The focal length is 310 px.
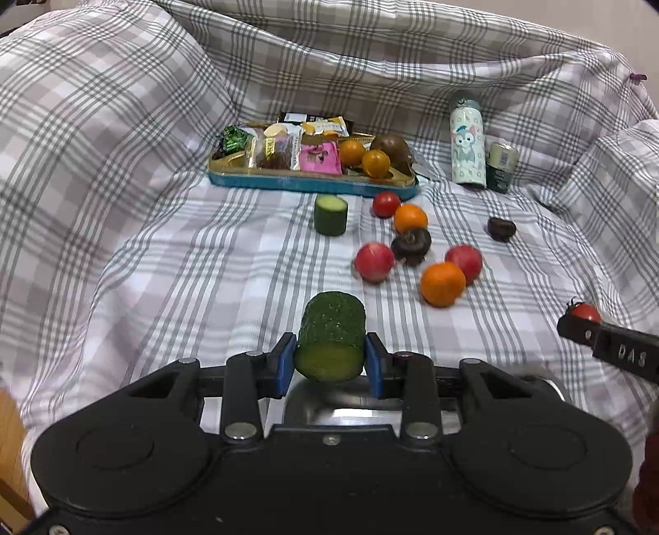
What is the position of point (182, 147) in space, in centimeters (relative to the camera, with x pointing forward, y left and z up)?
(38.7, 22.1, 17.6)

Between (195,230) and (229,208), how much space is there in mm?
61

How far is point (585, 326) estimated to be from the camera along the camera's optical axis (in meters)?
0.164

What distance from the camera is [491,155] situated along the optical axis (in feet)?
1.642

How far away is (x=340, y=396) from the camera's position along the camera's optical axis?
213 mm

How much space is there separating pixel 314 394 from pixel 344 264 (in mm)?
144

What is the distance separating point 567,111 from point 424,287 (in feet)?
1.676

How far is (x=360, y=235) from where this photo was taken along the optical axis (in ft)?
1.131

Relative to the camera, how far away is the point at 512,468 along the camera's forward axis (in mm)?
42

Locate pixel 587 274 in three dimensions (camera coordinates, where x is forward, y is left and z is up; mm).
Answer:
(330, -368, -10)

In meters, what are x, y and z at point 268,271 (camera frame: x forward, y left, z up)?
(0.285, 0.060, -0.004)

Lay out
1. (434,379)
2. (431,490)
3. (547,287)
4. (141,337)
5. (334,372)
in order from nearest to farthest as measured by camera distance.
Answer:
1. (431,490)
2. (434,379)
3. (334,372)
4. (141,337)
5. (547,287)

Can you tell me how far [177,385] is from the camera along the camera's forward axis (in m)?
0.075

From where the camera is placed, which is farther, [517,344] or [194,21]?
[194,21]

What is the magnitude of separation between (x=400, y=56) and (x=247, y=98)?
0.985 feet

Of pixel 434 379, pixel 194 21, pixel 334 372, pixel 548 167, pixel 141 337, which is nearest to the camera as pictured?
pixel 434 379

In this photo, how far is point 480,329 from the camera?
0.876 ft

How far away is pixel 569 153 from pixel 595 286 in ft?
1.060

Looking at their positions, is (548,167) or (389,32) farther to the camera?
(548,167)

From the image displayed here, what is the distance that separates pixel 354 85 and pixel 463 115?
0.213m

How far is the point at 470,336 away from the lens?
0.260 meters

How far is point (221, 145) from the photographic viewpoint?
0.406m

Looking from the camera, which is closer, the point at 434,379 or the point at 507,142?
the point at 434,379
